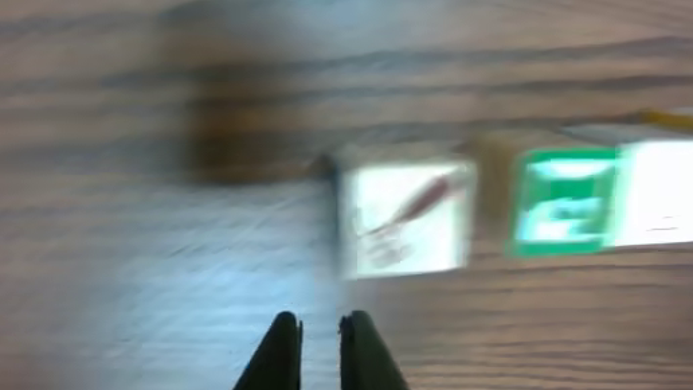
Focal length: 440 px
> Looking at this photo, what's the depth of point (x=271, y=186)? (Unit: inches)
5.2
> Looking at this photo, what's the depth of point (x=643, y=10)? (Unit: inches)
5.5
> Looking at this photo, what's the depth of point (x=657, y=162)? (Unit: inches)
4.7
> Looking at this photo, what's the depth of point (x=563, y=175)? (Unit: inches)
4.6
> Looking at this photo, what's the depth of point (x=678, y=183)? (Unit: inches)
4.8
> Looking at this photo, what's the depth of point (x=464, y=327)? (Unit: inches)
6.4
